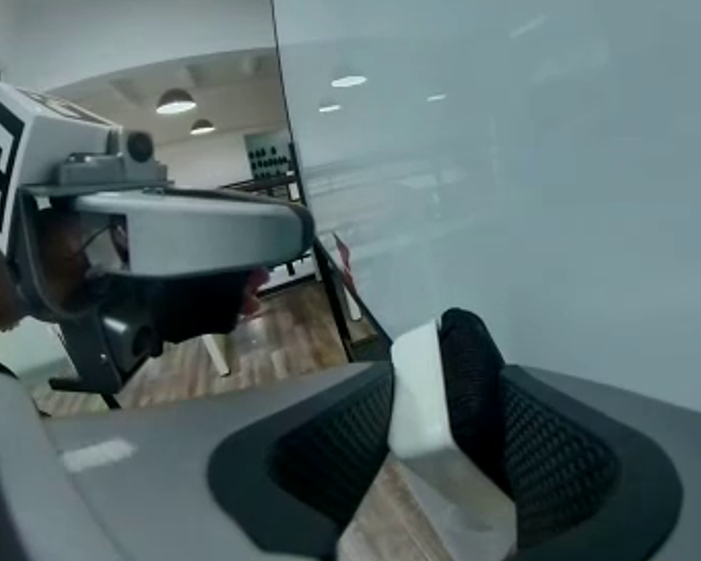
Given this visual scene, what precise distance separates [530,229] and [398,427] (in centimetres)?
10.2

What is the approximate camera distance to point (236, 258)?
14.3 centimetres

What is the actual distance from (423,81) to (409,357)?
0.539ft

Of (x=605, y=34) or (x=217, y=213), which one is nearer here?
(x=605, y=34)

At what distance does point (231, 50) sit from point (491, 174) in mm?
3149

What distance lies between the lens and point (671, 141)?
5.1 centimetres

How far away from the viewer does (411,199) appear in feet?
0.817

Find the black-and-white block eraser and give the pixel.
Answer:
(427, 438)

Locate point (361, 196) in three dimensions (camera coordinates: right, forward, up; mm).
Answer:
(12, 387, 104)

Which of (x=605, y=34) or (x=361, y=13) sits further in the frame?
(x=361, y=13)

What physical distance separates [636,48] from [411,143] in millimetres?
175

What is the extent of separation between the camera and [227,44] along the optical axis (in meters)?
2.317

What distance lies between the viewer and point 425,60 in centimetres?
15.8

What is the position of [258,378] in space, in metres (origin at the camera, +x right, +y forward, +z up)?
(-0.559, 1.956, -0.588)

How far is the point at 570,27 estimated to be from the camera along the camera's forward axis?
6.5 centimetres

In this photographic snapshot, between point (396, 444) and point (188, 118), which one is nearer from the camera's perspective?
point (396, 444)

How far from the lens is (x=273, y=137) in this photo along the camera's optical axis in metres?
6.439

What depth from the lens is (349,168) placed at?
40.1 cm
